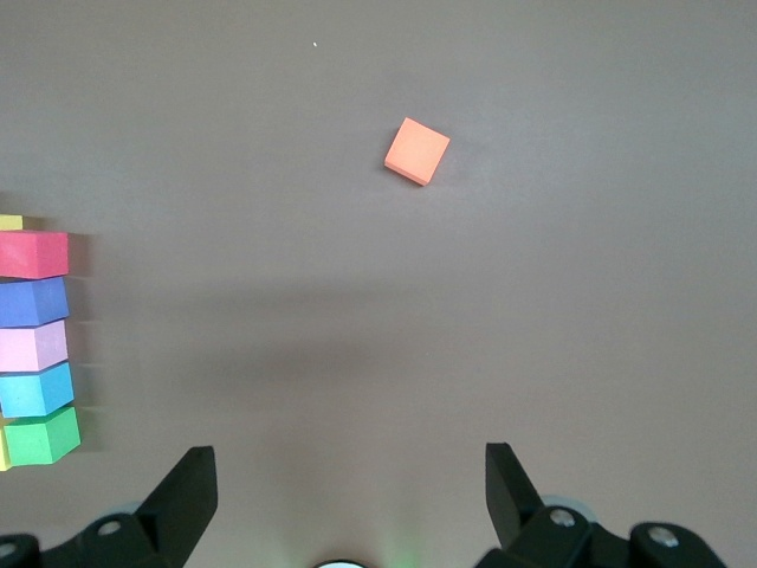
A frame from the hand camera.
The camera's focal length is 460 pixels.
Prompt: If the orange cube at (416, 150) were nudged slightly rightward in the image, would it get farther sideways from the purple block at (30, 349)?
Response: Yes.

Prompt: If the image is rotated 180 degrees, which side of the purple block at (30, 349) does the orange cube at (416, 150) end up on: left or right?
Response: Left.

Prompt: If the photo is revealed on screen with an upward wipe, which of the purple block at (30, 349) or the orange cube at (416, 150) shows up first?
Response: The purple block.

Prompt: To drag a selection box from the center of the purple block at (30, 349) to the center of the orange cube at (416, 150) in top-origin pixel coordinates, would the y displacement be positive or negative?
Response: Negative.

